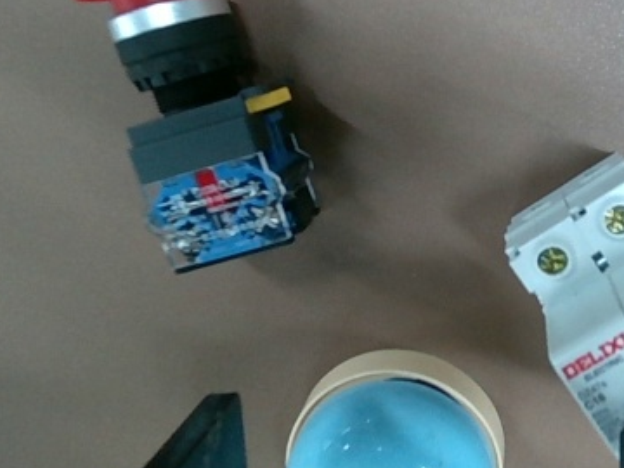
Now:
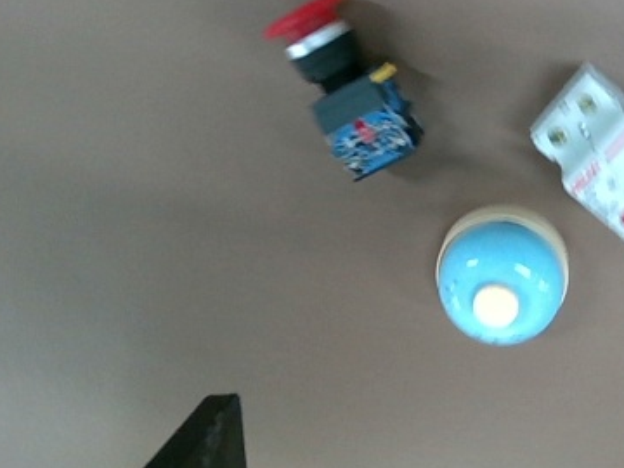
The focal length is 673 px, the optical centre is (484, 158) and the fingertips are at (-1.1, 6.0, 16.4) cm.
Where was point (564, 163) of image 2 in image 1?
[551, 308]
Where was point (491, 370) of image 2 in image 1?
out of view
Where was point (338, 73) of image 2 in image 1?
[190, 82]
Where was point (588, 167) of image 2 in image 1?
[606, 338]
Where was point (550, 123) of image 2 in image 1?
[544, 235]
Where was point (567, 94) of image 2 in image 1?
[584, 192]
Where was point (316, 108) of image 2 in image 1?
[137, 135]
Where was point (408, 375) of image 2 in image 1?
out of view
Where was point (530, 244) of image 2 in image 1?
[455, 431]
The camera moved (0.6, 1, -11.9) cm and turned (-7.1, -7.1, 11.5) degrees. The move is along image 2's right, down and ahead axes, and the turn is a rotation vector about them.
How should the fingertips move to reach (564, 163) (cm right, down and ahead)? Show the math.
In image 1: (551, 308)
Lens distortion: small
Corrected for the turn = (551, 308) rotated by (7.1, 7.1, -11.5) degrees = (655, 201)
Shift in x = 655 - 564 = 91 px
Pixels from centre = 655 - 484 = 171 px
Depth = (focal length * move right - pixels from centre * move ahead) / shift = (673 * 0.6 - 171 * (-11.9)) / 91 = (403.8 - (-2034.9)) / 91 = 2438.7 / 91 = 26.8 cm
Right of the camera = (x - centre x) * depth / focal length = (564 - 484) * 26.8 / 673 = 3.2 cm
Down from the camera = (y - centre y) * depth / focal length = (163 - 158) * 26.8 / 673 = 0.2 cm
From the fingertips = (right, down, depth) - fingertips = (3.2, 0.2, 26.8) - (-1.1, 6.0, 16.4) = (4.3, -5.8, 10.4) cm
Between the fingers? no
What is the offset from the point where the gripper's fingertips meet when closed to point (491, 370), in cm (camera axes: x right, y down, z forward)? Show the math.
In image 1: out of view, so can't triangulate
Estimated depth: about 35.3 cm
Right of the camera = (x - centre x) * depth / focal length = (491 - 484) * 35.3 / 673 = 0.4 cm
Down from the camera = (y - centre y) * depth / focal length = (370 - 158) * 35.3 / 673 = 11.1 cm
From the fingertips = (right, down, depth) - fingertips = (0.4, 11.1, 35.3) - (-1.1, 6.0, 16.4) = (1.5, 5.1, 18.9) cm
Between the fingers? no
